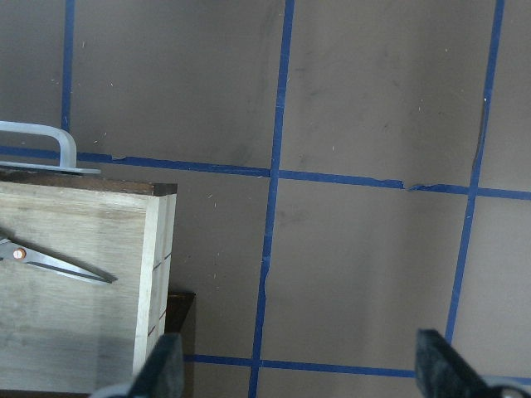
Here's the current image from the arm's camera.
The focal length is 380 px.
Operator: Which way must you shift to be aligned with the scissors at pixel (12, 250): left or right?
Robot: left
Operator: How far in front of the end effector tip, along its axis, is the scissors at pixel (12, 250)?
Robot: Close to 177 millimetres.
